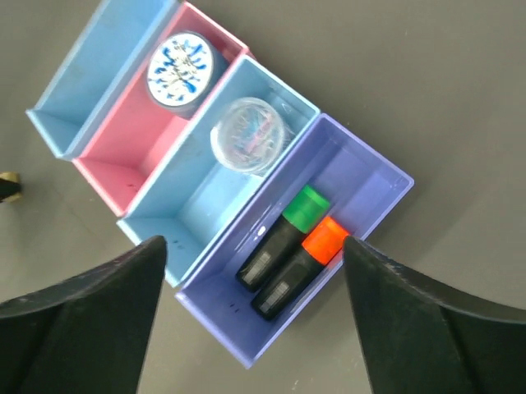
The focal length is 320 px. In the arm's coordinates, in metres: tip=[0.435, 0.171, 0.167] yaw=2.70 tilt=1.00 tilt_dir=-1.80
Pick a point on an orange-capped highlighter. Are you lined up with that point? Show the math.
Orange-capped highlighter: at (322, 245)
Going straight down, the gripper lands at: (303, 238)
Offset right in the image ≈ 0.016 m
Offset up in the image ≈ -0.006 m
Image right, in the arm's axes = (cos(yaw), sin(yaw)) = (cos(2.70), sin(2.70)) = (-0.904, 0.427)
Image up, in the arm's axes = (-sin(yaw), cos(yaw)) = (-0.427, -0.904)
Move = offset right * image right + offset up * image up = 0.016 * (-0.904, 0.427) + (-0.006) * (-0.427, -0.904) = (-0.012, 0.012) m
Target = tip + move = (0.435, 0.171) + (-0.012, 0.012) = (0.423, 0.183) m
Length of the move = sqrt((-0.012)^2 + 0.012^2) = 0.017 m
Lined up (within 0.02 m)? 0.017 < 0.02, so yes
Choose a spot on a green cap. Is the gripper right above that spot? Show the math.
Green cap: at (309, 205)
Going straight down, the gripper lands at: (303, 238)
Offset right in the image ≈ 0.006 m
Offset up in the image ≈ 0.027 m
Image right, in the arm's axes = (cos(yaw), sin(yaw)) = (cos(2.70), sin(2.70)) = (-0.904, 0.427)
Image up, in the arm's axes = (-sin(yaw), cos(yaw)) = (-0.427, -0.904)
Move = offset right * image right + offset up * image up = 0.006 * (-0.904, 0.427) + 0.027 * (-0.427, -0.904) = (-0.017, -0.022) m
Target = tip + move = (0.435, 0.171) + (-0.017, -0.022) = (0.418, 0.149) m
Length of the move = sqrt((-0.017)^2 + (-0.022)^2) = 0.028 m
Lined up (within 0.02 m)? 0.028 >= 0.02, so no
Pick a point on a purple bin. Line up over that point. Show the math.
Purple bin: at (362, 184)
Going straight down, the gripper lands at: (303, 238)
Offset right in the image ≈ 0.049 m
Offset up in the image ≈ 0.046 m
Image right, in the arm's axes = (cos(yaw), sin(yaw)) = (cos(2.70), sin(2.70)) = (-0.904, 0.427)
Image up, in the arm's axes = (-sin(yaw), cos(yaw)) = (-0.427, -0.904)
Move = offset right * image right + offset up * image up = 0.049 * (-0.904, 0.427) + 0.046 * (-0.427, -0.904) = (-0.064, -0.021) m
Target = tip + move = (0.435, 0.171) + (-0.064, -0.021) = (0.371, 0.150) m
Length of the move = sqrt((-0.064)^2 + (-0.021)^2) = 0.067 m
Lined up to begin with (within 0.02 m)? 0.067 >= 0.02, so no
